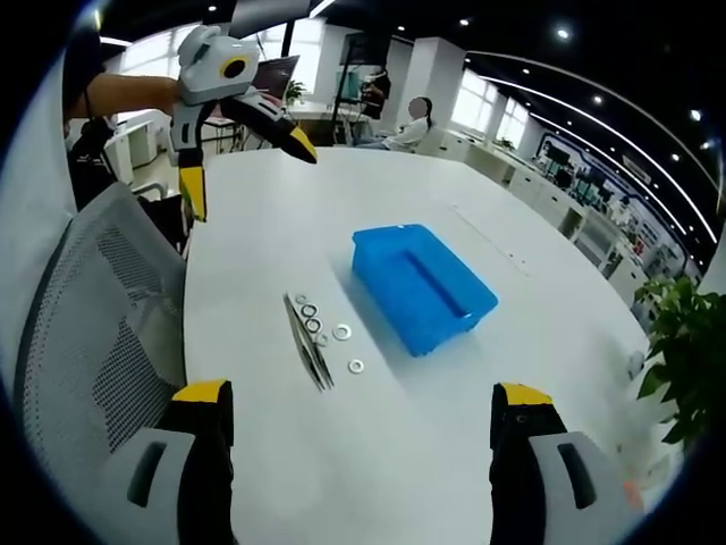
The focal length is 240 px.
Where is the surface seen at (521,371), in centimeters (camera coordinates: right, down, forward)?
(20.7, 12.5, 25.2)

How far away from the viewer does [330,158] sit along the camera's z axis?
0.680 meters

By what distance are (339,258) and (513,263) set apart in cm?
36.8

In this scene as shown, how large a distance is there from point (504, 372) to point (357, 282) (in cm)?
22.6

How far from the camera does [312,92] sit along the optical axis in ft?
9.607

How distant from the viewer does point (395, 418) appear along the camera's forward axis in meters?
0.194

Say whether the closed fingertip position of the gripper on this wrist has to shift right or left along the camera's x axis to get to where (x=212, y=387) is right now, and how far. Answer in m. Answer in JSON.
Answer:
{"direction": "left", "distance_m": 0.075}

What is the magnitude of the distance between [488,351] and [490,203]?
0.605 meters

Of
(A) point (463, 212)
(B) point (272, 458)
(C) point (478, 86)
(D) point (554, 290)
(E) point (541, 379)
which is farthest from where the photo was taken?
(C) point (478, 86)

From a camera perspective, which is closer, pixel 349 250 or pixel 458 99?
pixel 349 250

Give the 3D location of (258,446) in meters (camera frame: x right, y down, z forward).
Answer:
(-0.090, 0.141, 0.148)

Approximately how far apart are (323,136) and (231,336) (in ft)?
8.014

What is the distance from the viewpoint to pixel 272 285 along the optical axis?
27.9cm

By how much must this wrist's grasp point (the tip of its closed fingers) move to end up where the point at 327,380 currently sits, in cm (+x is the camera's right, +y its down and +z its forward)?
(-4.0, 3.6, 8.4)

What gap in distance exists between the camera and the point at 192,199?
6.15 inches

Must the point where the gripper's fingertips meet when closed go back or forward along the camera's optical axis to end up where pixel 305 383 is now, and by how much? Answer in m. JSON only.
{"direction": "forward", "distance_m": 0.078}

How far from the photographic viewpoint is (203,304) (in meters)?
0.234

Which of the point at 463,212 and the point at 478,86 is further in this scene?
the point at 478,86

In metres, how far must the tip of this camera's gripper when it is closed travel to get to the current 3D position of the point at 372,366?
0.109

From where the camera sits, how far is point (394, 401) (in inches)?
8.15

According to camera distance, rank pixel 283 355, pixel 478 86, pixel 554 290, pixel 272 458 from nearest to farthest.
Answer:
pixel 272 458 → pixel 283 355 → pixel 554 290 → pixel 478 86

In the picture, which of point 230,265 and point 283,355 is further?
point 230,265

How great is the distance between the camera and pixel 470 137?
2.850 m

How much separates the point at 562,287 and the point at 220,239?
70.9cm

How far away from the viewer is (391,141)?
2.045 m

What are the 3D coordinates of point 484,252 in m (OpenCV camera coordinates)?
(0.244, -0.051, 0.445)

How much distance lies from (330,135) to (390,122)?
99.09 inches
